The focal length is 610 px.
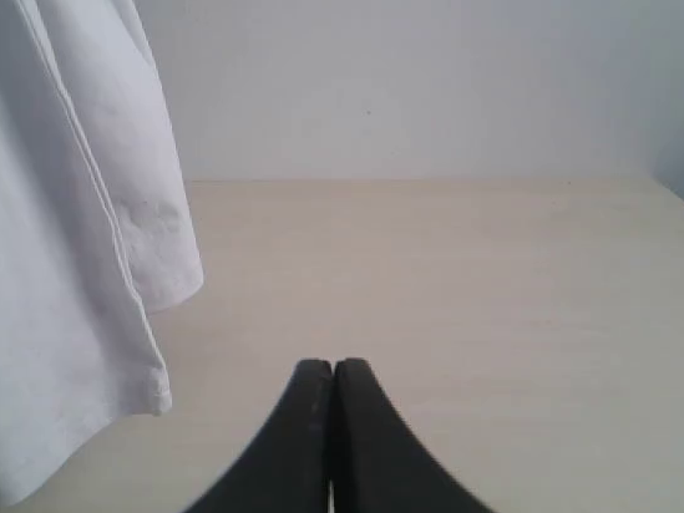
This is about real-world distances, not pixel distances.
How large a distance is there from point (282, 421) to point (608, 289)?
1.618 ft

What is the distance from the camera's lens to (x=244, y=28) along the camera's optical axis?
1.986 feet

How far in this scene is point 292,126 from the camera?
66.5 cm

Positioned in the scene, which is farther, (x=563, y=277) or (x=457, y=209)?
(x=457, y=209)

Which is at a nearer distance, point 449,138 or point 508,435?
point 508,435

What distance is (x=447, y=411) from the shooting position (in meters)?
0.39

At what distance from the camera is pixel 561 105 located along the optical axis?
67.8 centimetres

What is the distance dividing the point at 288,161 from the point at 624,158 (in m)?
0.39

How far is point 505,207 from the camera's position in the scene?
655 mm

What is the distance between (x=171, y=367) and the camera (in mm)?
417

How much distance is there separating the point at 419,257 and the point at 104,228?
1.103ft

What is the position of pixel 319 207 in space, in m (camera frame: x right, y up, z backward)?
(-0.023, 0.051, -0.636)

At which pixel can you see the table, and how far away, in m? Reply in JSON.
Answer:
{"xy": [494, 283], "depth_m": 0.526}

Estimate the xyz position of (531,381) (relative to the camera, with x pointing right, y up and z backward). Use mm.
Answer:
(128, -84, -423)

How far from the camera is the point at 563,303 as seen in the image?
505 millimetres

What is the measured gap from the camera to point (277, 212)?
2.035 ft

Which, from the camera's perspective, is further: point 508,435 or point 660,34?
point 660,34

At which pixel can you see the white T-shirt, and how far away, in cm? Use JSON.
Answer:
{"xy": [45, 234], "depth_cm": 26.4}

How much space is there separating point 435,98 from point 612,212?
0.724ft
